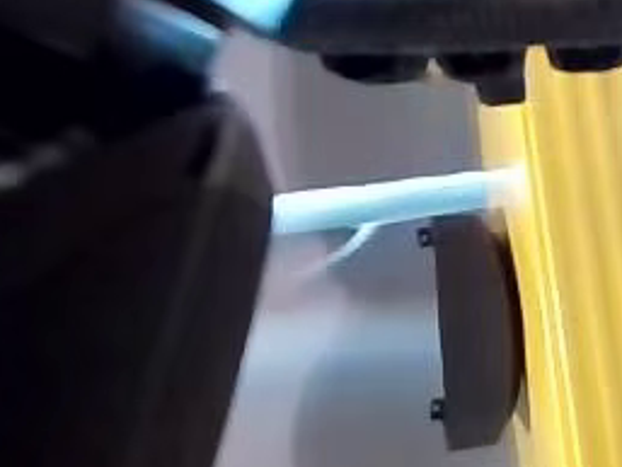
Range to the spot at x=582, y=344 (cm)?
23.7 cm.

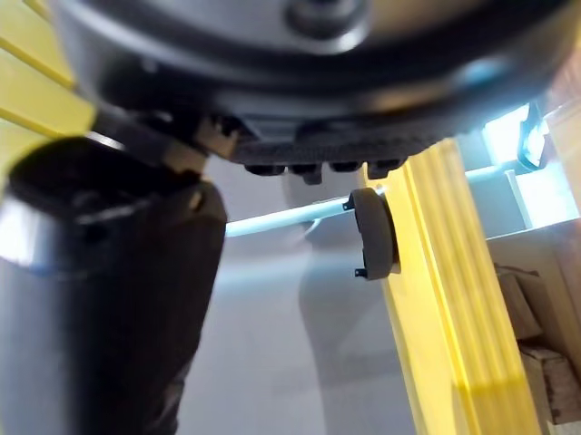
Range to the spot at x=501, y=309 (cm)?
19.7 cm.

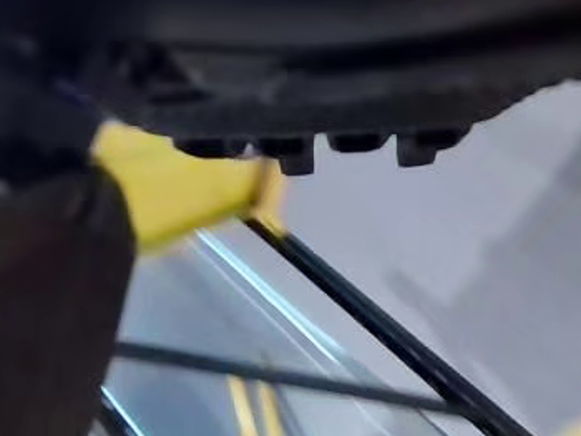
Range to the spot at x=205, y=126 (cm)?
7.2 cm.

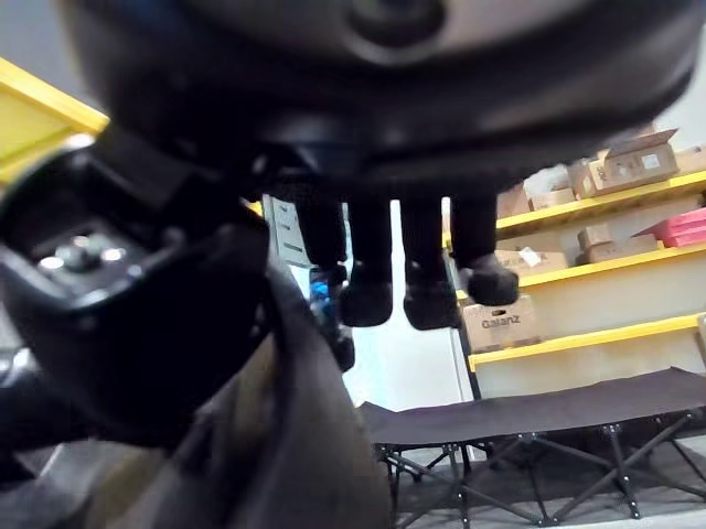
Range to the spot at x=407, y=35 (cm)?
4.4 cm.

